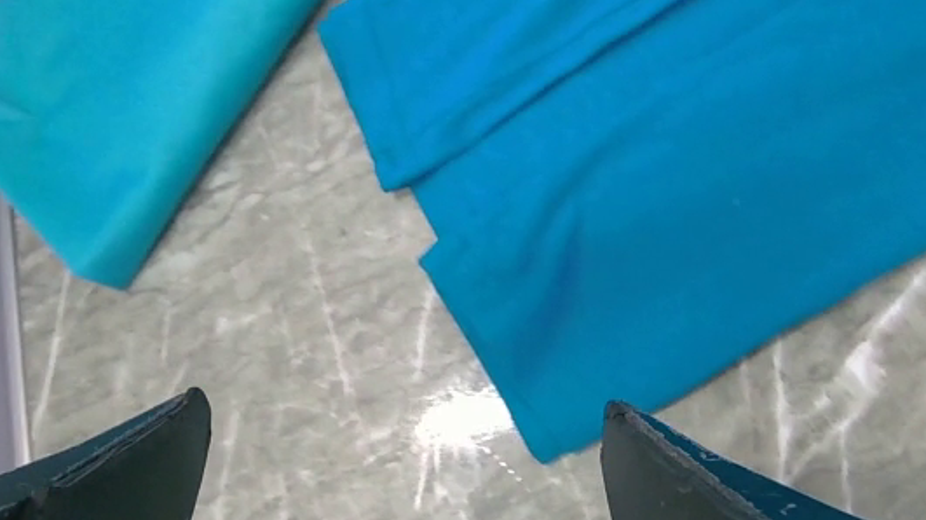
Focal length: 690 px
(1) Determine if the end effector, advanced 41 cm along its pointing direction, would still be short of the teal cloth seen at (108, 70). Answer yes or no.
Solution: No
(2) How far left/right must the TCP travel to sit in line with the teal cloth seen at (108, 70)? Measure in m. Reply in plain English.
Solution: The lateral move that lines the hand up with the teal cloth seen at (108, 70) is 0.169 m left.
